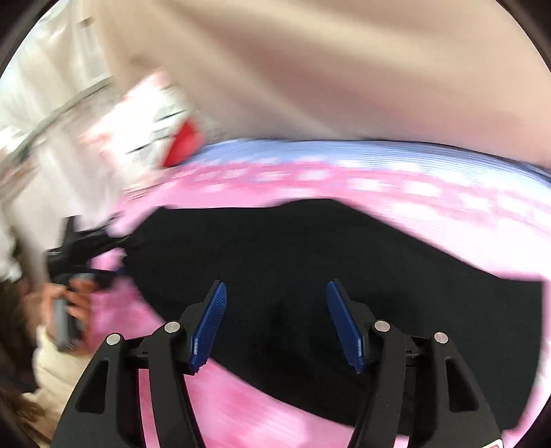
In three-dimensional space, how far apart are the pink bedspread at (241,406) and the black pants at (292,248)?
(A) 29.8 centimeters (B) 17.2 centimeters
Answer: B
In three-dimensional space, how far apart are the beige curtain-like fabric at (309,69) and the surface at (358,92)?
(A) 9.2 centimeters (B) 29.7 centimeters (C) 16.6 centimeters (D) 5.1 centimeters
Answer: A
In three-dimensional space, how far apart are the surface at (406,166) and the surface at (318,185)?
(A) 9.3 centimeters (B) 16.3 centimeters
Answer: B
In three-dimensional space, how far apart are the surface at (246,143) and the surface at (268,132)?
(A) 7.7 centimeters (B) 11.6 centimeters
Answer: A
In three-dimensional space, how far apart are the surface at (158,241) and the surface at (239,66)?
(A) 23.1 centimeters (B) 38.3 centimeters (C) 8.4 centimeters (D) 14.0 centimeters
Answer: B
